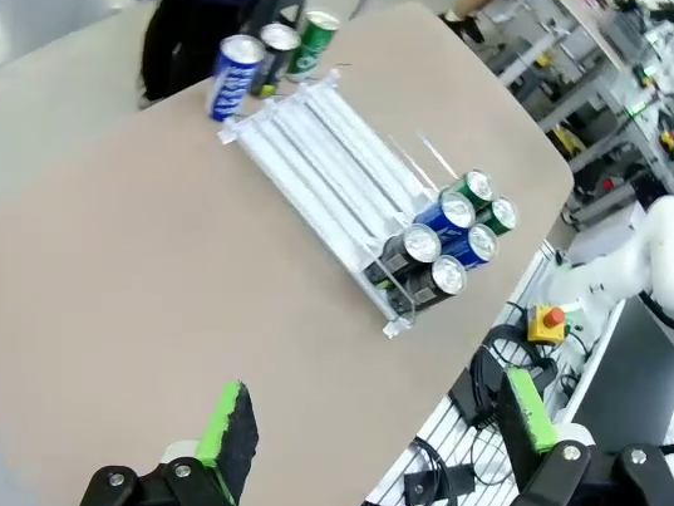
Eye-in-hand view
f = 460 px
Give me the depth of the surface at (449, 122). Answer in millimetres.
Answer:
858
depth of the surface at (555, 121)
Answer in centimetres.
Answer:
199.8
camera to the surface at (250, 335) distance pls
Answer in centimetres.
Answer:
54.8
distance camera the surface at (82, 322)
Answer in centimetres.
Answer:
46.5
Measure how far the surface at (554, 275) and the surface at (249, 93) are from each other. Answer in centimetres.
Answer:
81.5
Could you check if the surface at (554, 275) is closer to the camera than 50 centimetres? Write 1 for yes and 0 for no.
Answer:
0
